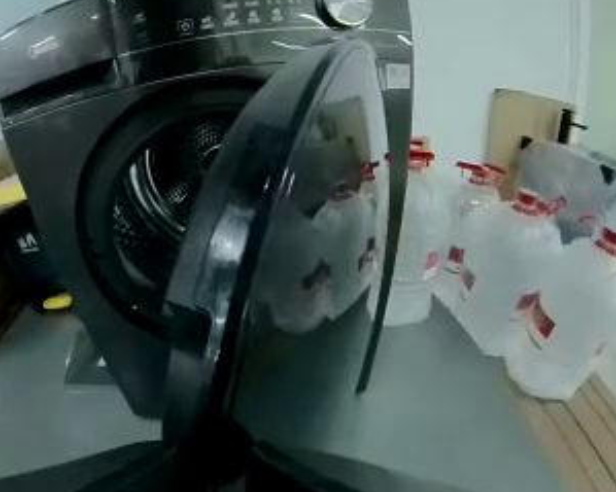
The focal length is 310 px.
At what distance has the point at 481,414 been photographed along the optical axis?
72.6 centimetres

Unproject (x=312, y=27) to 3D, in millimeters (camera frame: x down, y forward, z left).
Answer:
(-268, 355, -17)

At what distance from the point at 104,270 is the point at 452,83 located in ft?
4.77

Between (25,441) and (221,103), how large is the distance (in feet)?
3.04

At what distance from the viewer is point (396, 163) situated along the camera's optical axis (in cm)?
47.2

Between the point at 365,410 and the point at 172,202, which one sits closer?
the point at 172,202

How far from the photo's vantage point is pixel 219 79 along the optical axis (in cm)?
35.2

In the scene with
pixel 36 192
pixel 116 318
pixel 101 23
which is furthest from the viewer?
pixel 116 318

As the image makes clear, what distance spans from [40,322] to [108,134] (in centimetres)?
102.8

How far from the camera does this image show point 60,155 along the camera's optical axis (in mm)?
336

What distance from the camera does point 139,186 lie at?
16.42 inches

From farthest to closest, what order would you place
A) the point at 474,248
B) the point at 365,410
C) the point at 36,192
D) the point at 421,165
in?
the point at 474,248
the point at 421,165
the point at 365,410
the point at 36,192

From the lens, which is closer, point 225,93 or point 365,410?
point 225,93

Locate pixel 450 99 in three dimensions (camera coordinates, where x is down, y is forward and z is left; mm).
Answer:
(-619, 1295, -620)

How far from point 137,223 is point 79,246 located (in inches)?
4.00

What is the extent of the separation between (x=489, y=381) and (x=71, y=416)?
1171 mm

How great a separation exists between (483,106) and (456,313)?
94.3cm

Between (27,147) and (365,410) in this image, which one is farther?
(365,410)

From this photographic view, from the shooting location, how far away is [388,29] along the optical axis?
0.39 meters

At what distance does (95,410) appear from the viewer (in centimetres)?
62.1

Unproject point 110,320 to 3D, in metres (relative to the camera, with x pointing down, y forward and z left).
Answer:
(0.131, 0.474, 0.354)

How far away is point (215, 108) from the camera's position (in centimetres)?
37.1

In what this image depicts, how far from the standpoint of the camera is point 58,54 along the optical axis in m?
0.28
